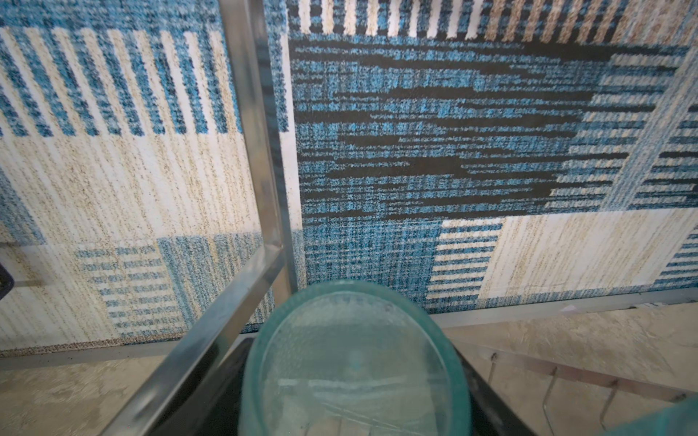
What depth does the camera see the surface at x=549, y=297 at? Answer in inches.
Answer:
It's about 12.8 inches away.
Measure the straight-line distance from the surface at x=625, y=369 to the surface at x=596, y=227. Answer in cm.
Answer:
Estimated: 13.3 centimetres.
